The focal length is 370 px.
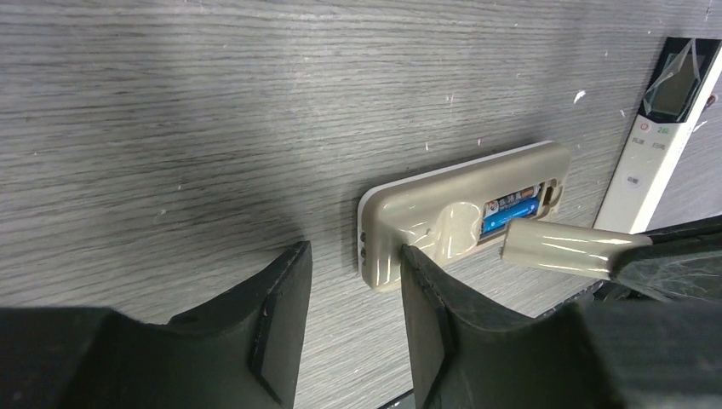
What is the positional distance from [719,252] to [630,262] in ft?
0.09

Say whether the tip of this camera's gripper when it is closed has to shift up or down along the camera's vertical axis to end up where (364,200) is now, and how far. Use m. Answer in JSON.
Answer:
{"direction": "up", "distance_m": 0.020}

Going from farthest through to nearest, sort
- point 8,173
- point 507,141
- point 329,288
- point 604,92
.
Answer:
point 604,92 → point 507,141 → point 329,288 → point 8,173

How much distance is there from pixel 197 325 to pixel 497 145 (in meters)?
0.17

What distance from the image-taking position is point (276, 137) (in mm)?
125

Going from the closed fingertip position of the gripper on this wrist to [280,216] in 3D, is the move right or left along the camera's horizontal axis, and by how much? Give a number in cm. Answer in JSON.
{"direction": "left", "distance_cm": 2.7}

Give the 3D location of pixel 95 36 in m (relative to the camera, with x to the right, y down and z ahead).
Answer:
(-0.065, -0.041, 0.089)

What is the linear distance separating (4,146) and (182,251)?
0.05 m

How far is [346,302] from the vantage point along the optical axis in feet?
0.59

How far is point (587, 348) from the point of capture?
3.2 centimetres

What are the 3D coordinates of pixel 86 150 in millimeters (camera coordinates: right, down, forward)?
(-74, -15, 98)

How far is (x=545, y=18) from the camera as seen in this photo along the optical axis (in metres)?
0.17

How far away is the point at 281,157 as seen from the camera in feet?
0.42

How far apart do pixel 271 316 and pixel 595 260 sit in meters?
0.14

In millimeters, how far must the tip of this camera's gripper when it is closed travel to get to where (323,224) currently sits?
16

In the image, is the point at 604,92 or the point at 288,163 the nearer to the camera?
the point at 288,163

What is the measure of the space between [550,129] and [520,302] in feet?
0.48

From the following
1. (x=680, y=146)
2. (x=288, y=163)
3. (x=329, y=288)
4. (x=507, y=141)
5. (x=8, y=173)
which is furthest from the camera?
(x=680, y=146)

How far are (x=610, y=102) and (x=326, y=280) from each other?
8.52 inches

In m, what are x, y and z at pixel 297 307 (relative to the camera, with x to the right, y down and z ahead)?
(-0.020, 0.032, 0.116)

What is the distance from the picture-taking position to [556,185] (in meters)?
0.20

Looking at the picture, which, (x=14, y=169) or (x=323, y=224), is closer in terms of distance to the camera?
(x=14, y=169)

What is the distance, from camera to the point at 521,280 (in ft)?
0.90

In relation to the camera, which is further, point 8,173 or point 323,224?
point 323,224

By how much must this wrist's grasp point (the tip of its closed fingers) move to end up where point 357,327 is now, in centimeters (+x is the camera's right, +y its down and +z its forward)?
(0.1, 4.5, 4.1)

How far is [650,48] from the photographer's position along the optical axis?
0.24 metres

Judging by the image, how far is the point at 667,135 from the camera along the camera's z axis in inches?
9.82
